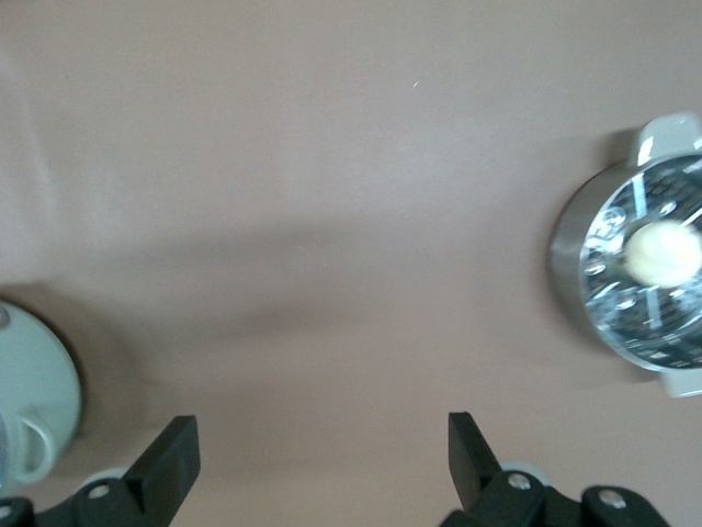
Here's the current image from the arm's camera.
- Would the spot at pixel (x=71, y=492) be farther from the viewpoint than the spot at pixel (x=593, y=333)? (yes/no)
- Yes.
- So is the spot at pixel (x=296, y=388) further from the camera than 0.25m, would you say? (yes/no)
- Yes.
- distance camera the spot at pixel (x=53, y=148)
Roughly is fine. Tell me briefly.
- 0.51m from the camera.
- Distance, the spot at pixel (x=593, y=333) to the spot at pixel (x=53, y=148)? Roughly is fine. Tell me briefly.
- It comes to 0.68m.
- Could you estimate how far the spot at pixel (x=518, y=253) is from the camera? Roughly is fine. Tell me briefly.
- About 0.52m from the camera.
